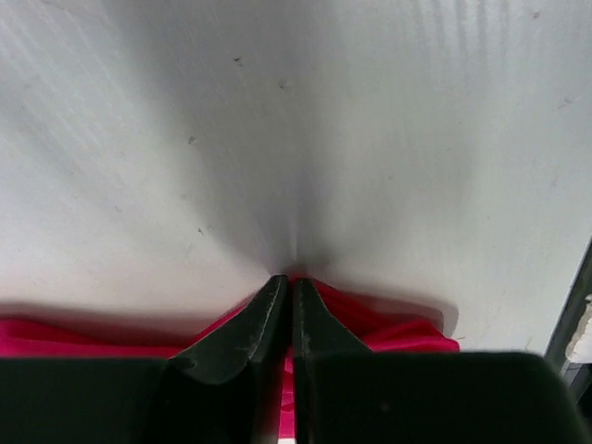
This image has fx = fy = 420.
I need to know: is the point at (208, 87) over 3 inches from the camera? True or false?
True.
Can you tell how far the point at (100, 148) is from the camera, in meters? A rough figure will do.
Somewhere near 0.11 meters.
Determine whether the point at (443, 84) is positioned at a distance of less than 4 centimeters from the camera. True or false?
False.
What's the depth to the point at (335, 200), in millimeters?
The depth is 120 millimeters.
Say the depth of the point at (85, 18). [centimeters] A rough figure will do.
The camera is 8 centimeters from the point at (85, 18).
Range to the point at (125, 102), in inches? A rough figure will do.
4 inches or so.
